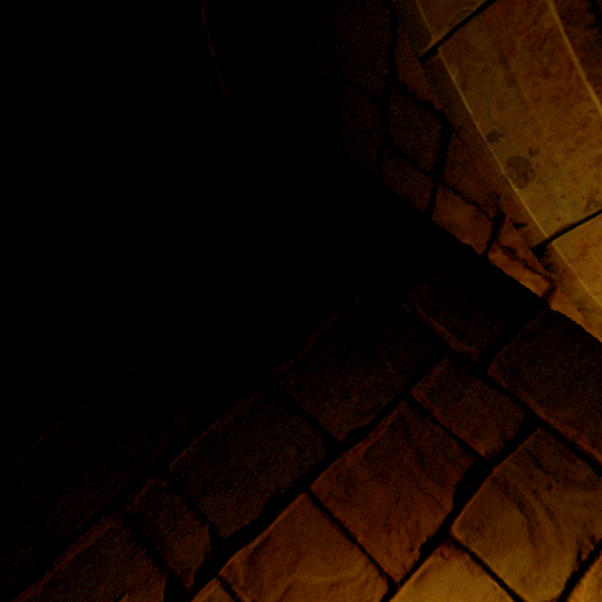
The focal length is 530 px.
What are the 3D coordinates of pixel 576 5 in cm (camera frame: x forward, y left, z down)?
(119, -57, -60)

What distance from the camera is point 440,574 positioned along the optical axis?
1479 mm

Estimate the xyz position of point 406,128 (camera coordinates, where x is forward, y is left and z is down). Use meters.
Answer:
(1.97, -0.37, -0.59)

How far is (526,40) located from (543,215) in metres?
0.48

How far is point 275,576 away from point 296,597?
0.29 ft

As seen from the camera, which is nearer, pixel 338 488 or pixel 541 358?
pixel 338 488

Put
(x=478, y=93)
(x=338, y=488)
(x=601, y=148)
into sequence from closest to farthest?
(x=601, y=148), (x=478, y=93), (x=338, y=488)

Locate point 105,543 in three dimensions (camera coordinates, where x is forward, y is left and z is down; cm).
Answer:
(158, 62, 77)

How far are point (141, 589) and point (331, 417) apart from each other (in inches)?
31.4

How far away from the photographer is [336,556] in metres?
1.52

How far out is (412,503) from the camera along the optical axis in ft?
5.21

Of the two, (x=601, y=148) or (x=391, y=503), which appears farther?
(x=391, y=503)

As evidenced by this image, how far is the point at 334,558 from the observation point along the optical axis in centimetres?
152

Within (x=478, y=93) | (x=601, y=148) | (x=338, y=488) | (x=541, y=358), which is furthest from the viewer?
(x=541, y=358)

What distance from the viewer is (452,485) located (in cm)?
161

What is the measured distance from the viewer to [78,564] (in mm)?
1548

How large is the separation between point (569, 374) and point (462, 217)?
0.68 metres

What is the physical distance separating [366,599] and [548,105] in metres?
1.41

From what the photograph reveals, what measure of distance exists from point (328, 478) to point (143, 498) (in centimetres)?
60

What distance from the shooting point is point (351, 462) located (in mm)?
1665

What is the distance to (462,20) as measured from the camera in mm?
1420

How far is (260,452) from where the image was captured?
170 centimetres
